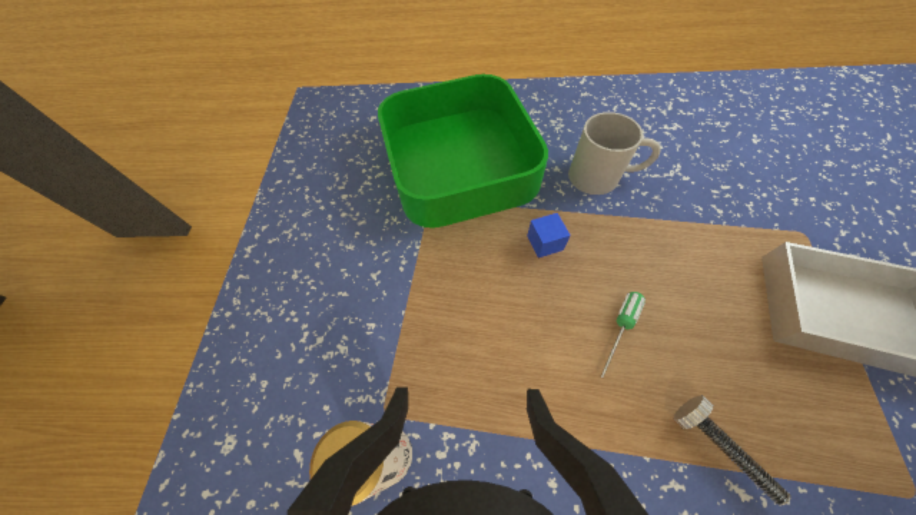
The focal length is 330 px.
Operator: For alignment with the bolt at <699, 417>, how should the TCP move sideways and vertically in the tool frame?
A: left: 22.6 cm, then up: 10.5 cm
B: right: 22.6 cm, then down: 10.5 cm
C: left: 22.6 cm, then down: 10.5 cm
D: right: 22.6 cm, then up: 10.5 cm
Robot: B: right: 22.6 cm, then down: 10.5 cm
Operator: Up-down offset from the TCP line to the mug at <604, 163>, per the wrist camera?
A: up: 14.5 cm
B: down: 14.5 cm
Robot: A: up: 14.5 cm
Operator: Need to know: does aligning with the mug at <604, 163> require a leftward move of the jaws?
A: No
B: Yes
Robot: A: No
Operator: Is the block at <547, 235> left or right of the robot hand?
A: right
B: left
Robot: A: right
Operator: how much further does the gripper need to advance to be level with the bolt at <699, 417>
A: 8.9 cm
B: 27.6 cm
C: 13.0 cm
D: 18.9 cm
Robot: C: 13.0 cm
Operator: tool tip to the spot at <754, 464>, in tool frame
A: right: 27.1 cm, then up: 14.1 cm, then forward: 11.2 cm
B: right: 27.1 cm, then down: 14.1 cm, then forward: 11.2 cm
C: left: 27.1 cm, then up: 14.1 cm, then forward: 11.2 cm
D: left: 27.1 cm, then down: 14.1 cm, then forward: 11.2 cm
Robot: B: right: 27.1 cm, then down: 14.1 cm, then forward: 11.2 cm
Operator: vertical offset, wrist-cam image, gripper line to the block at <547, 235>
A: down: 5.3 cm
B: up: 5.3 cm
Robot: B: up: 5.3 cm
